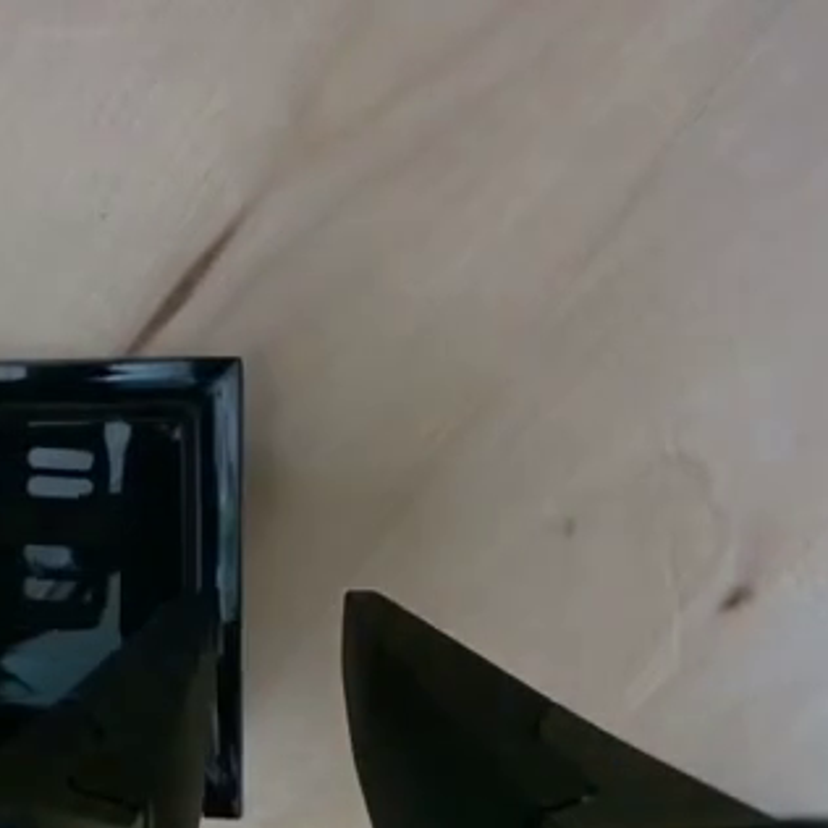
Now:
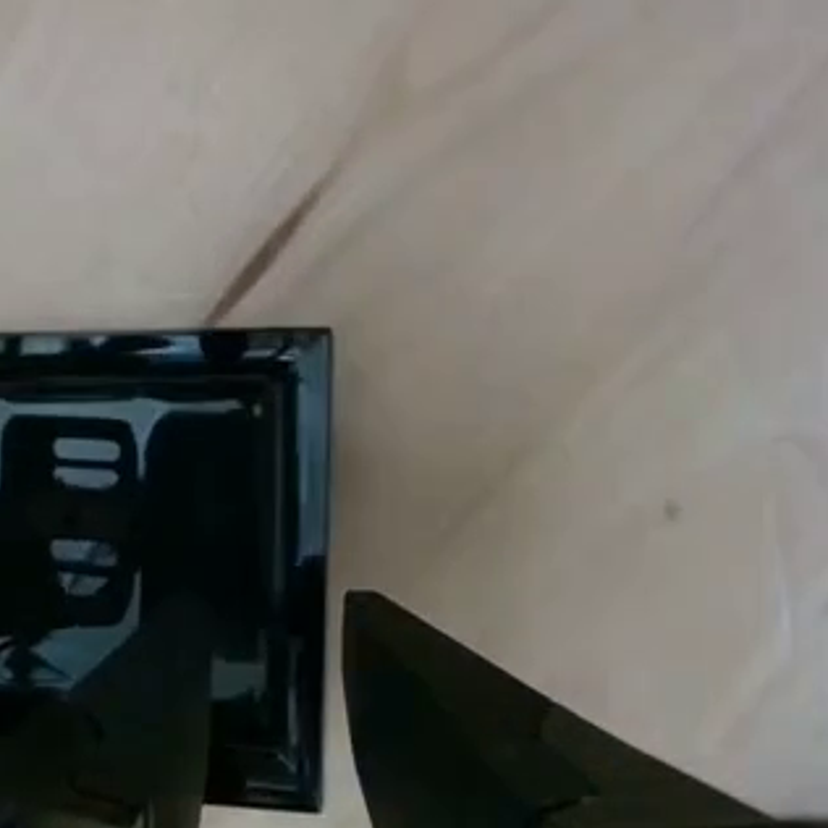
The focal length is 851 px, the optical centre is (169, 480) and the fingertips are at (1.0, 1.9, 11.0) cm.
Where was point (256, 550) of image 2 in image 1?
[177, 565]
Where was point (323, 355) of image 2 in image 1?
[234, 383]
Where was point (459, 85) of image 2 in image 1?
[367, 126]
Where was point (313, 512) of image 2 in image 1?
[229, 528]
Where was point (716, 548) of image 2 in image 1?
[610, 562]
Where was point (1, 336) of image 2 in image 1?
out of view
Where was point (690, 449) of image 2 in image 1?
[583, 469]
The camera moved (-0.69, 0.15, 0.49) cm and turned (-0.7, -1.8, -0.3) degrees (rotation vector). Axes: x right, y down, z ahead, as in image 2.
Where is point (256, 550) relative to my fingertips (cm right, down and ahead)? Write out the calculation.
In image 1: (177, 565)
Lens distortion: small
Corrected for the turn = (177, 565) rotated by (0.7, 1.8, 0.3) degrees = (203, 555)
Parallax in x = 203 - 256 = -53 px
Pixels from centre = 203 - 169 = 34 px
Depth = (focal length · move right - pixels from centre · move ahead) / parallax = (851 · (-0.69) - 34 · 0.49) / (-53) = (-587.19 - 16.66) / (-53) = -603.85 / (-53) = 11.4 cm
Right of the camera = (x - centre x) · depth / focal length = (256 - 169) · 11.4 / 851 = 1.2 cm
Down from the camera = (y - centre y) · depth / focal length = (550 - 480) · 11.4 / 851 = 0.9 cm
Offset = (right, down, depth) - fingertips = (1.2, 0.9, 11.4) - (1.0, 1.9, 11.0) = (0.2, -1.0, 0.4) cm
Between the fingers? maybe
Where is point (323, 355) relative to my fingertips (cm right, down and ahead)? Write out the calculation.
In image 1: (234, 383)
Lens distortion: small
Corrected for the turn = (234, 383) rotated by (0.7, 1.8, 0.3) degrees = (262, 373)
Parallax in x = 262 - 323 = -61 px
Pixels from centre = 262 - 169 = 93 px
Depth = (focal length · move right - pixels from centre · move ahead) / parallax = (851 · (-0.69) - 93 · 0.49) / (-61) = (-587.19 - 45.57) / (-61) = -632.76 / (-61) = 10.4 cm
Right of the camera = (x - centre x) · depth / focal length = (323 - 169) · 10.4 / 851 = 1.9 cm
Down from the camera = (y - centre y) · depth / focal length = (355 - 480) · 10.4 / 851 = -1.5 cm
Offset = (right, down, depth) - fingertips = (1.9, -1.5, 10.4) - (1.0, 1.9, 11.0) = (0.9, -3.4, -0.6) cm
Between the fingers? no
